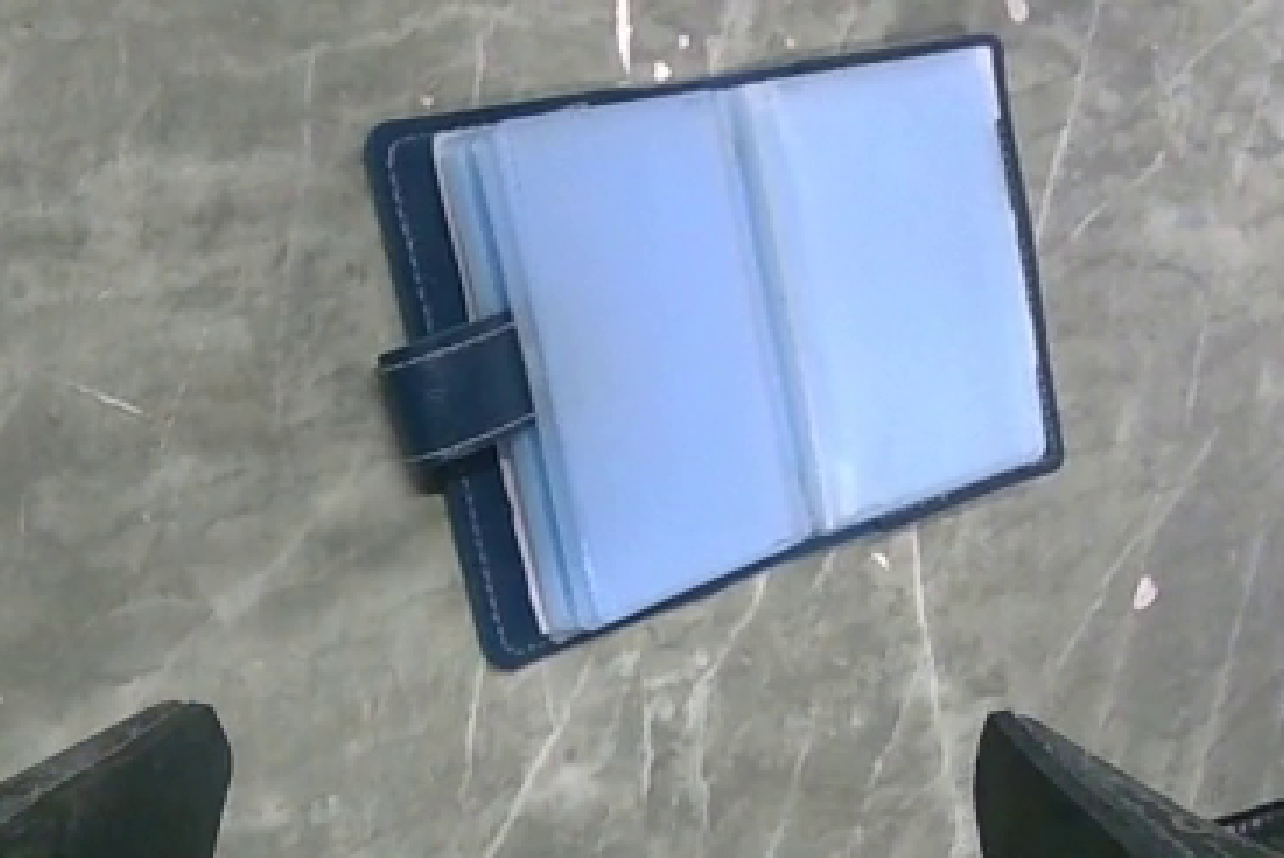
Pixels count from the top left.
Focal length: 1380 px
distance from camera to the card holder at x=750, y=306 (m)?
0.280 meters
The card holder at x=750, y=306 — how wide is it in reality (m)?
0.096 meters
